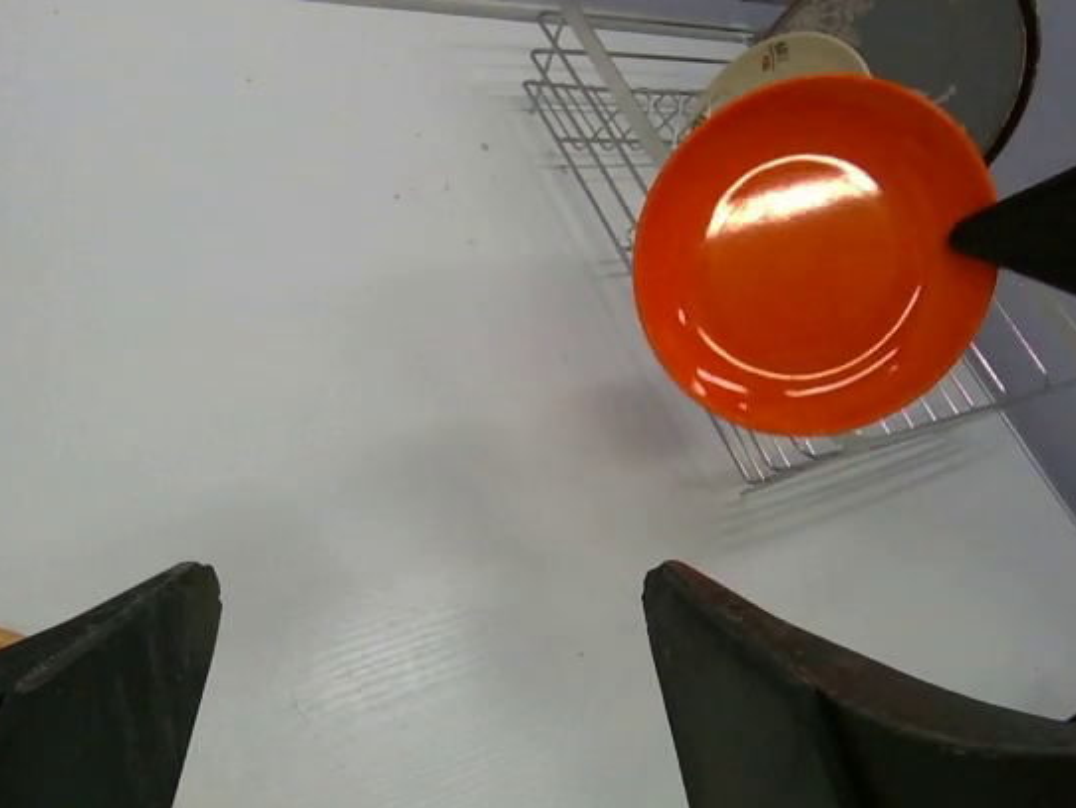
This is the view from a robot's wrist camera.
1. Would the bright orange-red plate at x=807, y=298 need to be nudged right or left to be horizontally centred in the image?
left
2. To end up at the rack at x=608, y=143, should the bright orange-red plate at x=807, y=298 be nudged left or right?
left
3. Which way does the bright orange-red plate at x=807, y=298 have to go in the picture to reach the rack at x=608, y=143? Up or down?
up
